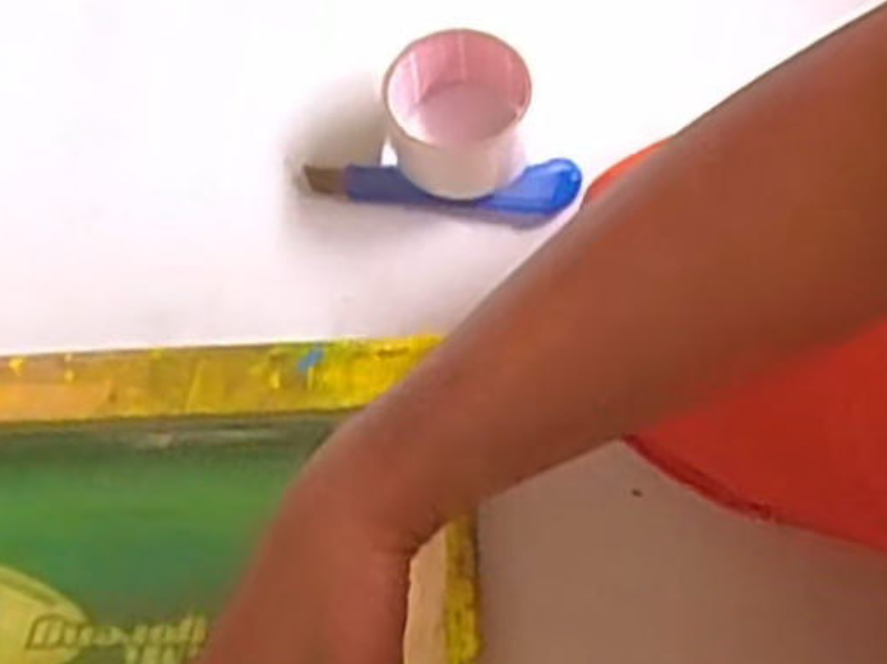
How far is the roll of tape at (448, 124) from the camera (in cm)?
70.7
